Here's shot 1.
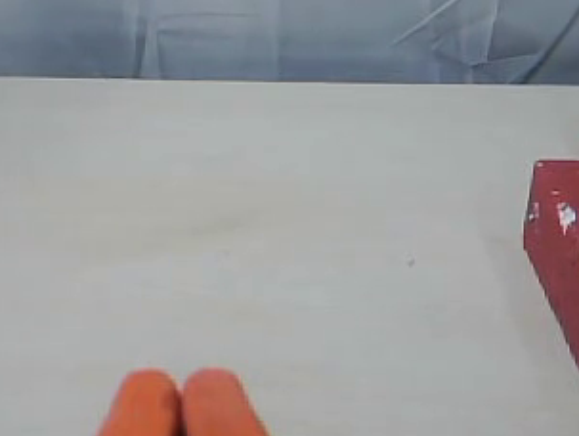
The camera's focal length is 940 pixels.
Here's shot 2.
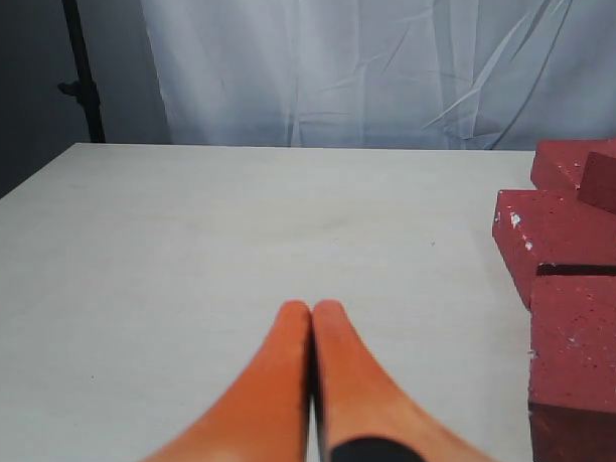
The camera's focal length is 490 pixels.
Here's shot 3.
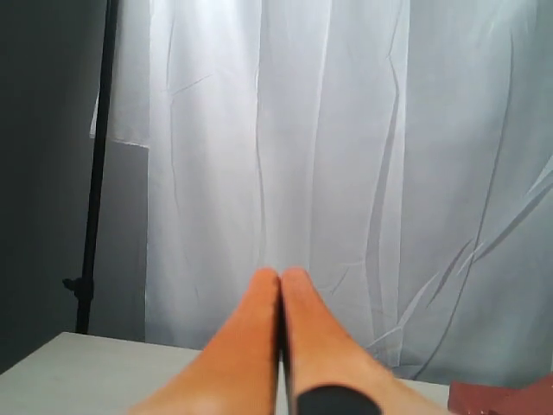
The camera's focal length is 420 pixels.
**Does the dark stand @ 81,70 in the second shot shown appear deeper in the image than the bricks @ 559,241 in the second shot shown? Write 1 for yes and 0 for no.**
1

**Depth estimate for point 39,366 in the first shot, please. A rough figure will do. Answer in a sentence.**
The estimated depth of point 39,366 in the first shot from the camera is 41cm.

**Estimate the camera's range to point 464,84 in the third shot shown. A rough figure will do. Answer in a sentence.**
Point 464,84 in the third shot shown appears at a camera distance of 68cm.

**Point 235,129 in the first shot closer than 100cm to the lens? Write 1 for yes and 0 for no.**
1

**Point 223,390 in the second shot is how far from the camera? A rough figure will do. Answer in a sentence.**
From the lens, point 223,390 in the second shot is about 34cm away.

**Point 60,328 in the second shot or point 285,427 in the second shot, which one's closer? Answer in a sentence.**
Of point 60,328 in the second shot and point 285,427 in the second shot, the one nearer the lens is point 285,427 in the second shot.

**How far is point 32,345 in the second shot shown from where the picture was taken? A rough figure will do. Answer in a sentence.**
The estimated depth of point 32,345 in the second shot shown from the camera is 38cm.

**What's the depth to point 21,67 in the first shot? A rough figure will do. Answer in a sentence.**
In camera coordinates, point 21,67 in the first shot has a depth of 73cm.

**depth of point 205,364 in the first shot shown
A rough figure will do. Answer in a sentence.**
Point 205,364 in the first shot shown lies at roughly 41cm from the camera.

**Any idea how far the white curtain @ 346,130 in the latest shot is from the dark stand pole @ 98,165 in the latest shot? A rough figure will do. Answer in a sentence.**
A straight line from the white curtain @ 346,130 in the latest shot to the dark stand pole @ 98,165 in the latest shot would be 43cm long.

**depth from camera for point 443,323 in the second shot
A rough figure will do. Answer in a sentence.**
The depth of point 443,323 in the second shot is 39cm.

